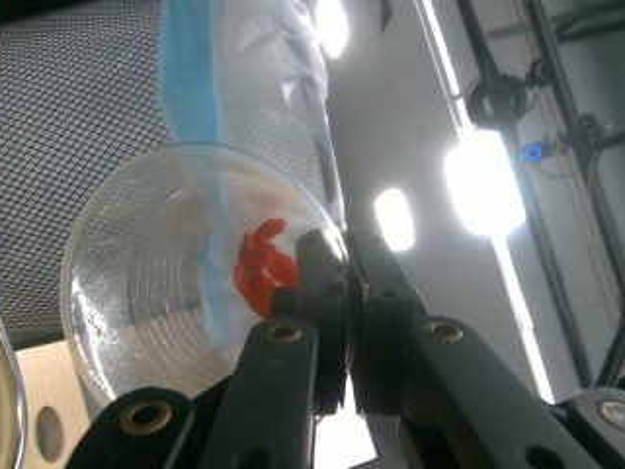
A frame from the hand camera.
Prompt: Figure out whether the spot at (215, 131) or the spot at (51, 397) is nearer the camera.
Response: Of the spot at (215, 131) and the spot at (51, 397), the one nearer the lens is the spot at (215, 131).

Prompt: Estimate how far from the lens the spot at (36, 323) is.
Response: The spot at (36, 323) is at a depth of 230 mm.

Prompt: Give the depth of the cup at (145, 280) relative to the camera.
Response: The z-distance from the camera to the cup at (145, 280) is 155 mm.

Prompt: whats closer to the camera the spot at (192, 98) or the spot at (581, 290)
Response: In this photo, of the spot at (192, 98) and the spot at (581, 290), the one closer to the camera is the spot at (192, 98).

